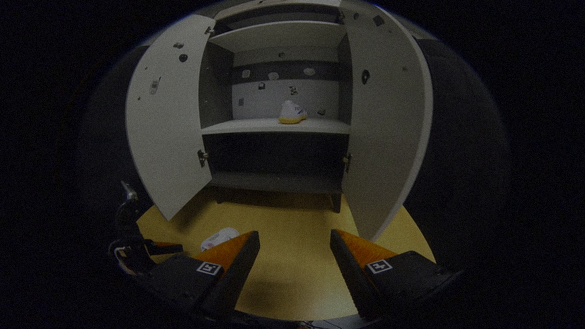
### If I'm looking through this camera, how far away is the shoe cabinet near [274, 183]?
46.6 cm

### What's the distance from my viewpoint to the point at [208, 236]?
36.8 cm

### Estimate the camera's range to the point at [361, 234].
24.2 cm

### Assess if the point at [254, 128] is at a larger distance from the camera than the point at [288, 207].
no

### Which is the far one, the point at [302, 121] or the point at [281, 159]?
the point at [281, 159]

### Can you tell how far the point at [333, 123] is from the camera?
44.0 cm

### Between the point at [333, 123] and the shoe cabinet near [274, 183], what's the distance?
29.1 cm

